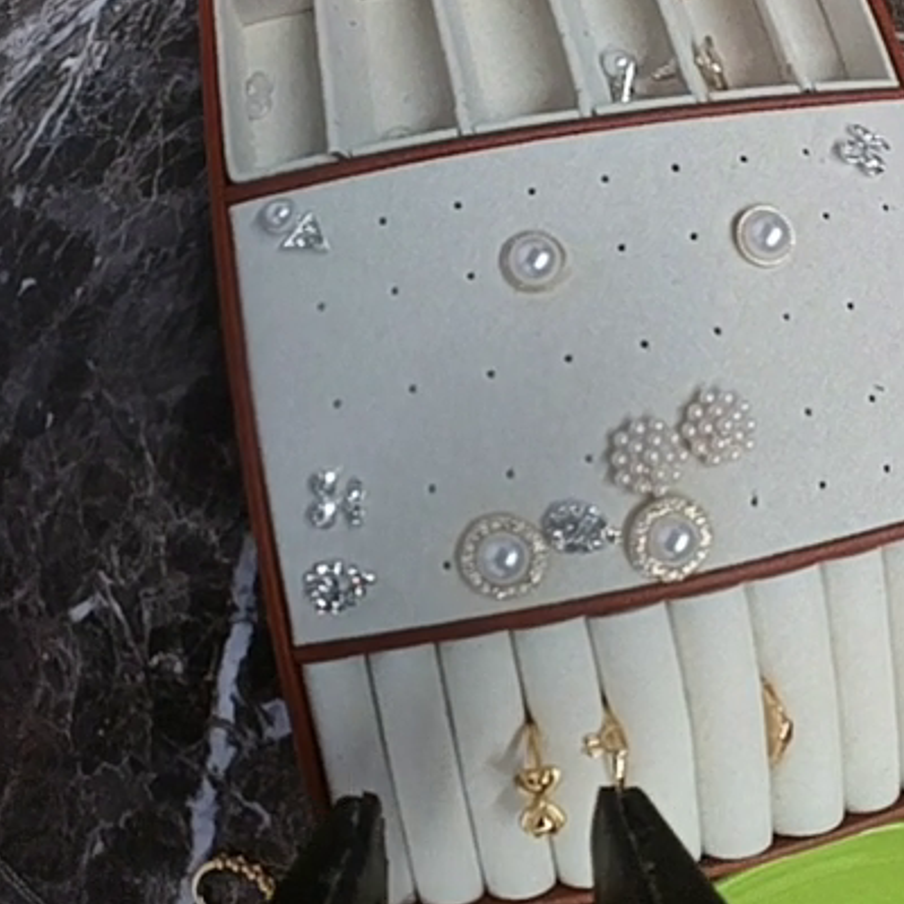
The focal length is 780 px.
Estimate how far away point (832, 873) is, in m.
0.141
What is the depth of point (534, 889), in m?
0.133
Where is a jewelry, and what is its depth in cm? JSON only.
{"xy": [670, 534], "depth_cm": 13.6}
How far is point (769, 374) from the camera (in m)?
0.139
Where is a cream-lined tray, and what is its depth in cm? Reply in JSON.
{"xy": [620, 423], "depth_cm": 13.9}
